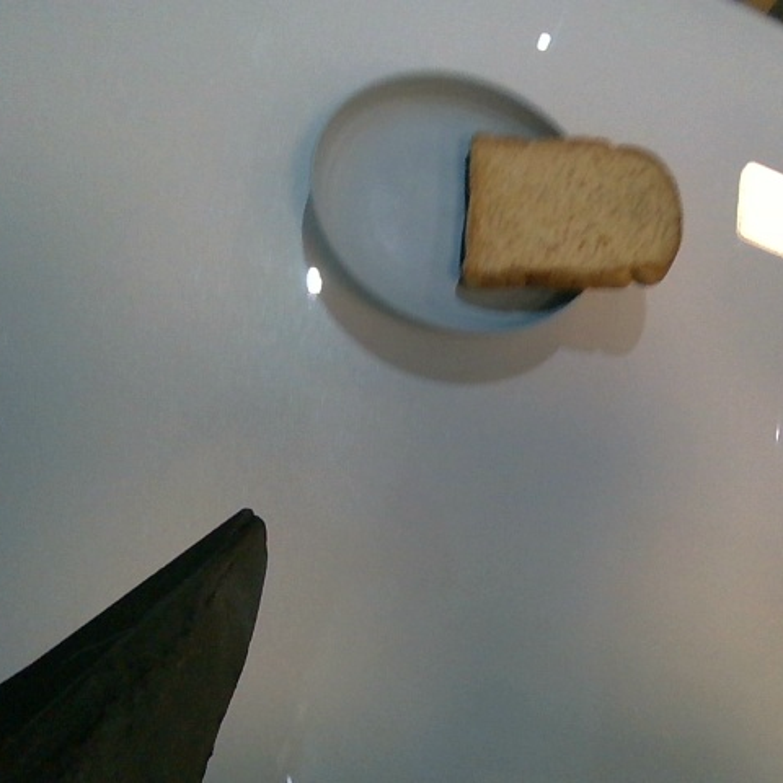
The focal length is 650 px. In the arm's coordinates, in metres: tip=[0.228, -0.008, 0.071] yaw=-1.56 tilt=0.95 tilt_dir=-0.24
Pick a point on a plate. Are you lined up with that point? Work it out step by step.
Plate: at (382, 196)
Where the gripper would land, going straight down: (309, 622)
Error right in the image ≈ 0.018 m
Error up in the image ≈ 0.260 m
Image right, in the arm's axes = (cos(yaw), sin(yaw)) = (cos(-1.56), sin(-1.56)) = (0.011, -1.000)
Image up, in the arm's axes = (-sin(yaw), cos(yaw)) = (1.000, 0.011)
Move = error right * image right + error up * image up = 0.018 * (0.011, -1.000) + 0.260 * (1.000, 0.011) = (0.260, -0.015) m
Target = tip + move = (0.228, -0.008) + (0.260, -0.015) = (0.488, -0.023) m
Distance to move = sqrt(0.260^2 + (-0.015)^2) = 0.260 m
Lined up (within 0.02 m)? 0.260 >= 0.02, so no
